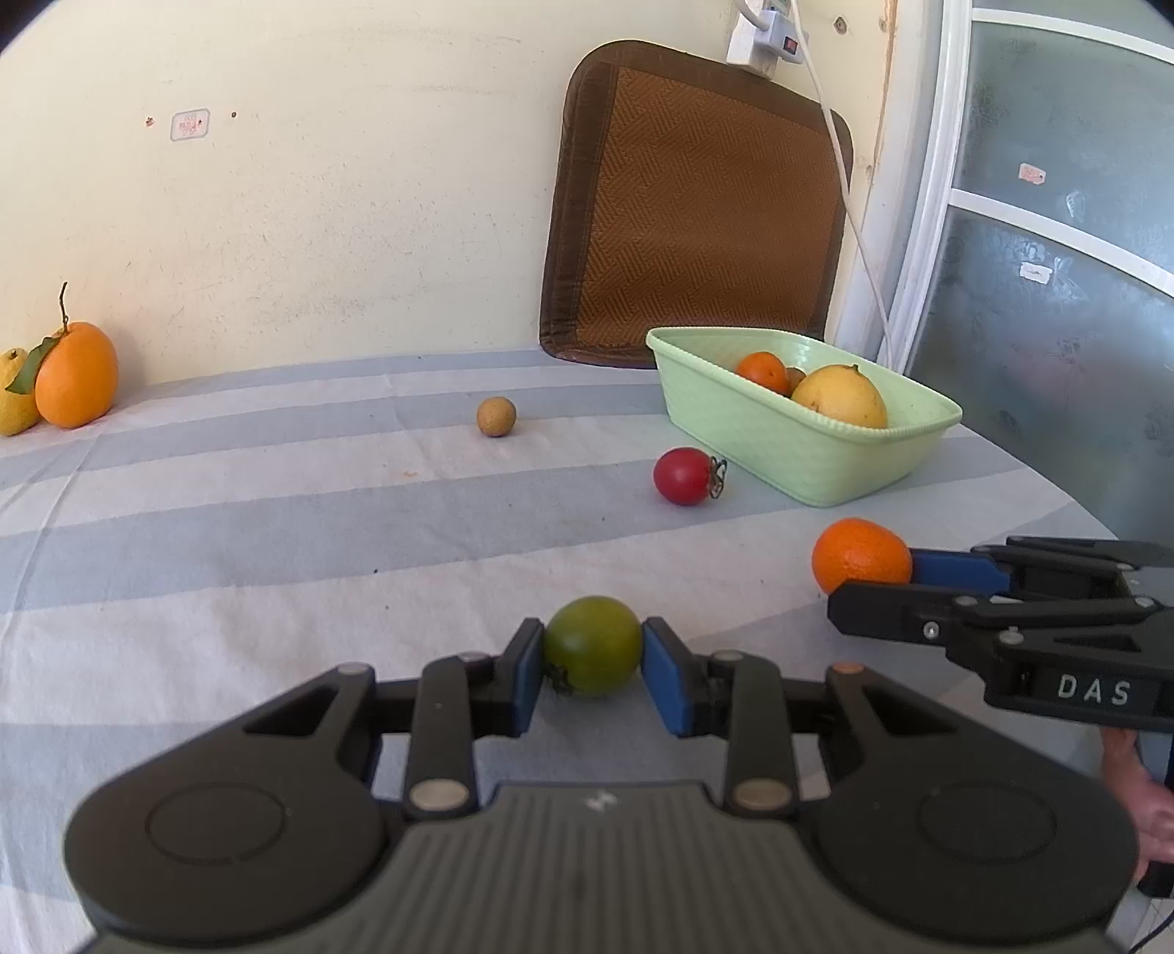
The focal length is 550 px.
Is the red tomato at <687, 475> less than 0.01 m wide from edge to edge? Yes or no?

no

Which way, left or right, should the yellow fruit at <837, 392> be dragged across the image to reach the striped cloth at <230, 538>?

left

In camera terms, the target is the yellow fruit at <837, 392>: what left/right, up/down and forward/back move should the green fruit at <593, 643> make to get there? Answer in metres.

right 0.141; up 0.103; forward 0.154

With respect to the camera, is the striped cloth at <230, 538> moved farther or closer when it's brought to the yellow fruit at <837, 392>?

farther

